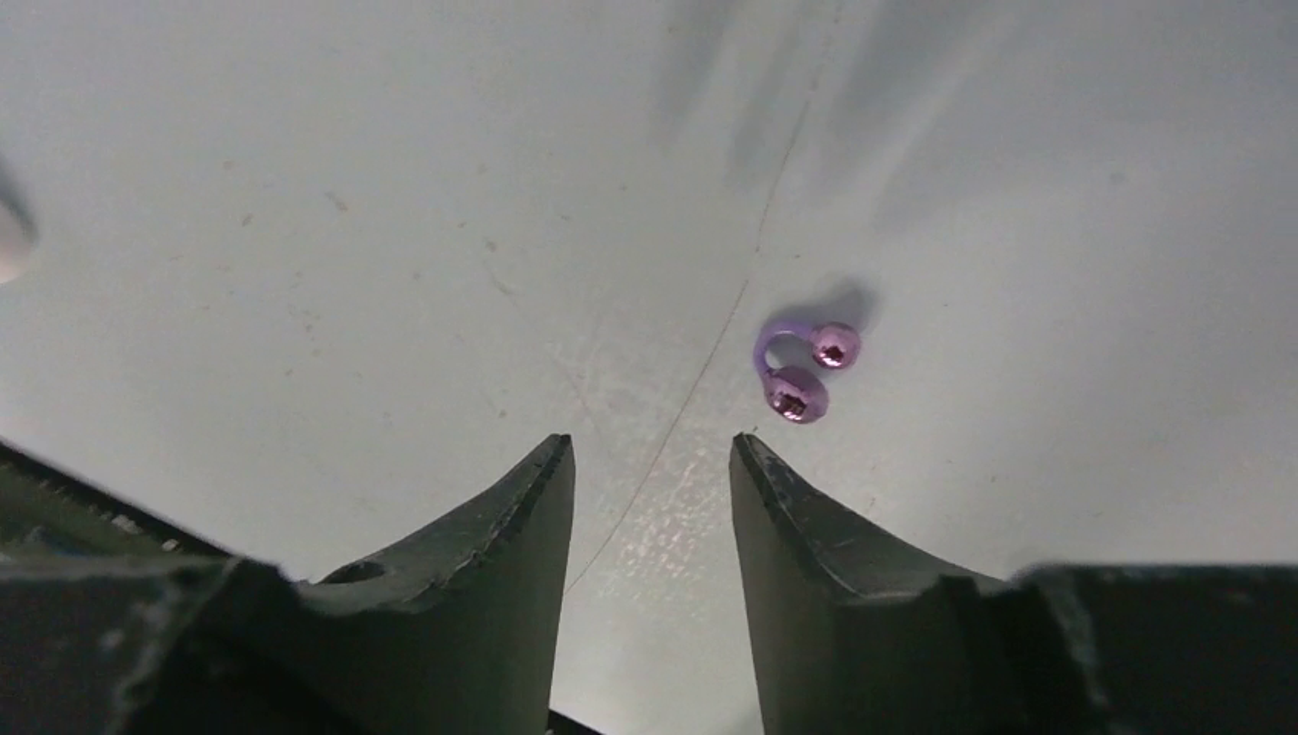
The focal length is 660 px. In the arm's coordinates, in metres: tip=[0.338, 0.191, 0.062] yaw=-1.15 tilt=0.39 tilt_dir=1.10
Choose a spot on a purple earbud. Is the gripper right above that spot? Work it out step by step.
Purple earbud: at (795, 389)
Where the gripper would land: (695, 338)
Gap right in the picture ≈ 0.029 m
Gap up in the picture ≈ -0.008 m
Picture right, in the arm's axes = (cos(yaw), sin(yaw)) = (cos(-1.15), sin(-1.15)) = (0.408, -0.913)
Picture up, in the arm's axes = (-sin(yaw), cos(yaw)) = (0.913, 0.408)
Move = gap right × picture right + gap up × picture up = 0.029 × (0.408, -0.913) + (-0.008) × (0.913, 0.408) = (0.005, -0.030) m
New position = tip + move = (0.338, 0.191) + (0.005, -0.030) = (0.343, 0.161) m
Distance to move = √(0.005² + (-0.030)²) = 0.030 m
Lined up (within 0.02 m)? 0.030 ≥ 0.02, so no
